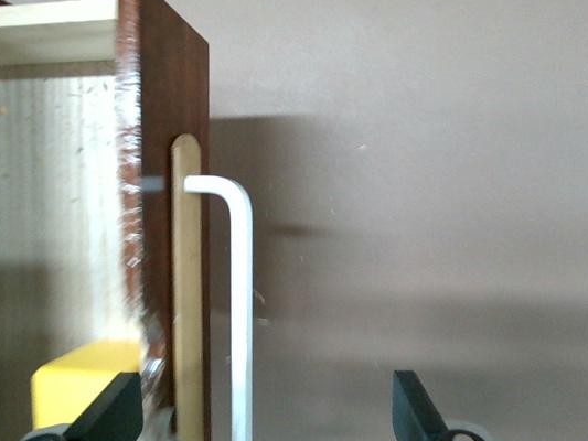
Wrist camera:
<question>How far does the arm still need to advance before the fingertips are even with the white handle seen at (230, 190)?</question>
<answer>3.1 centimetres</answer>
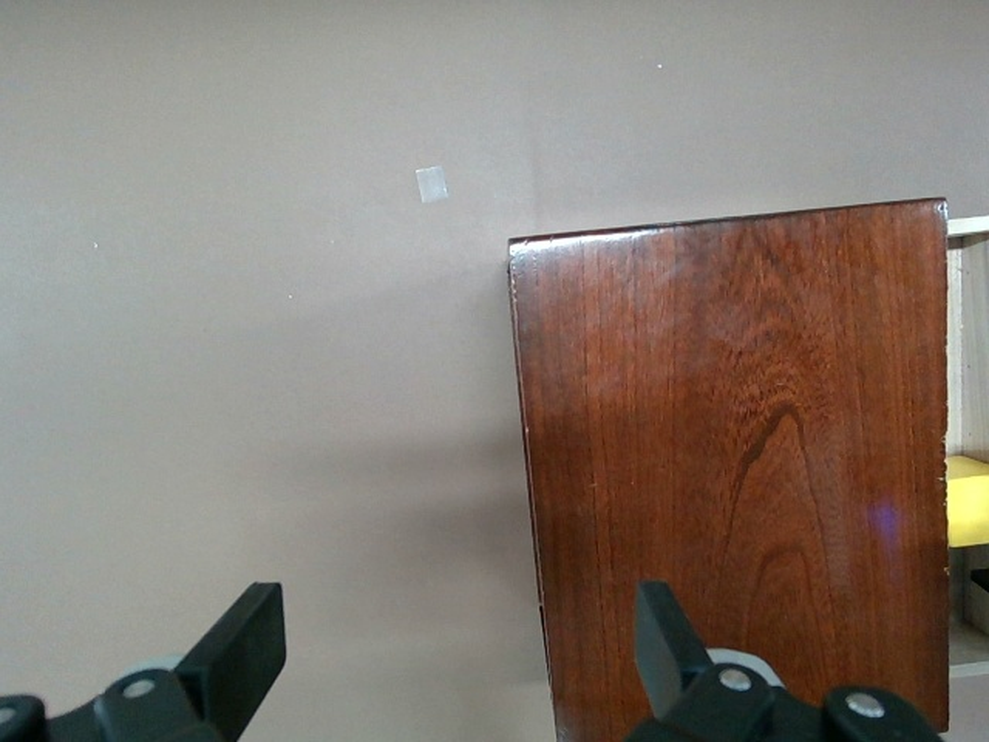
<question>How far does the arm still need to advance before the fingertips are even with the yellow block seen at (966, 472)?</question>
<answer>25.2 centimetres</answer>
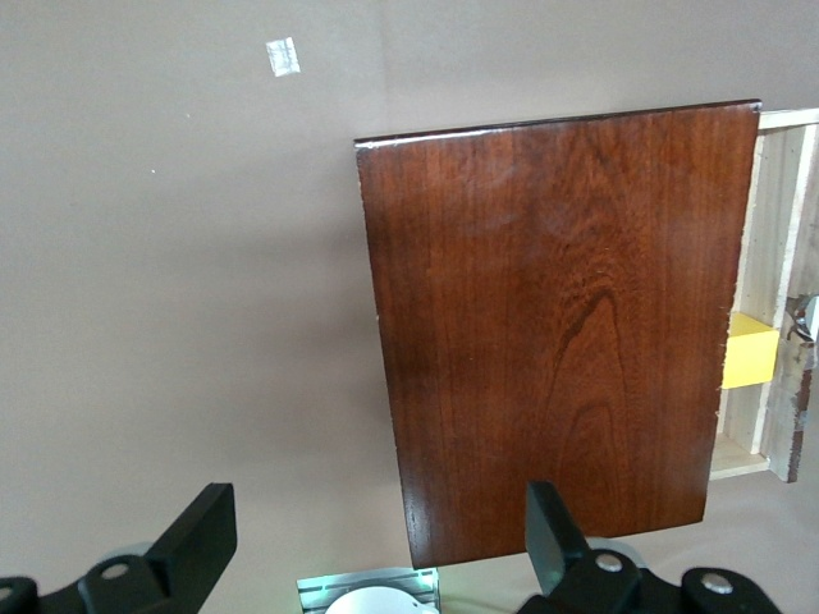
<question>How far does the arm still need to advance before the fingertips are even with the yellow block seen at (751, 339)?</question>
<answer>25.3 centimetres</answer>
